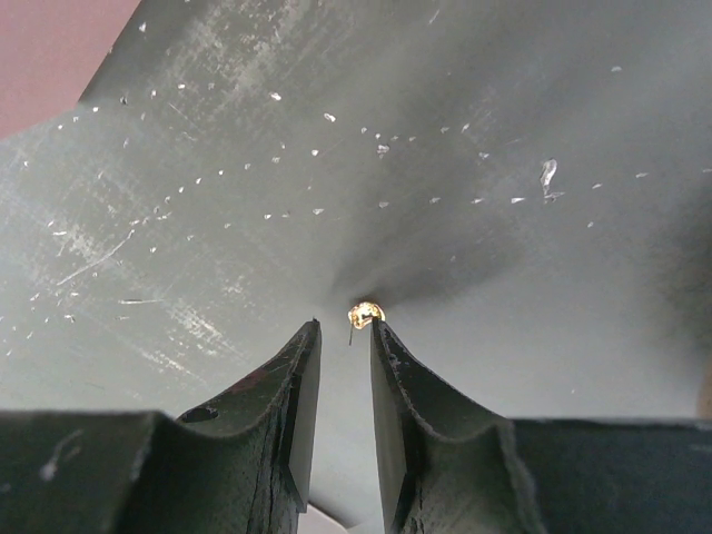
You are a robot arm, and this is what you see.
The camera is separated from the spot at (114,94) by twelve centimetres.
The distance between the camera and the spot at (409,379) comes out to nine centimetres.
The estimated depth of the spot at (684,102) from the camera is eleven centimetres.
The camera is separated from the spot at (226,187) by fourteen centimetres.
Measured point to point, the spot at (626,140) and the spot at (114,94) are fifteen centimetres apart.
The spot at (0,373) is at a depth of twenty centimetres.
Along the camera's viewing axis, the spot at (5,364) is twenty centimetres out.
